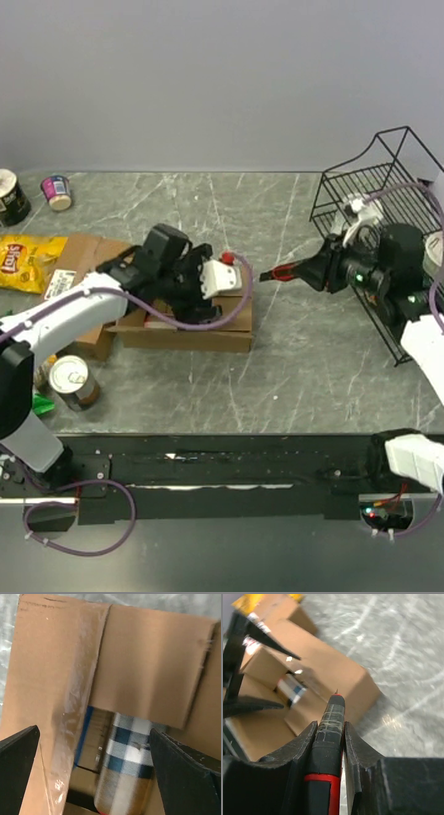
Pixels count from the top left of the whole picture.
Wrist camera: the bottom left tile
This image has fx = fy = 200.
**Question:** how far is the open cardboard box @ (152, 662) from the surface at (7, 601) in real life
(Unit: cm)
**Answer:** 26.1 centimeters

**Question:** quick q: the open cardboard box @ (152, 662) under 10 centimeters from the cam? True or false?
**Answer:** false

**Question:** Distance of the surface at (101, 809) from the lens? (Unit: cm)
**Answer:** 23.6 centimeters

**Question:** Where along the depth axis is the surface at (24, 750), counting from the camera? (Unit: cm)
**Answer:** 11.9 centimeters

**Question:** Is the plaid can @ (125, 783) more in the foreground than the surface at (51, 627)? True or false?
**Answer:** false

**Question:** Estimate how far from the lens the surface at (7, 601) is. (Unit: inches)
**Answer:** 11.3 inches

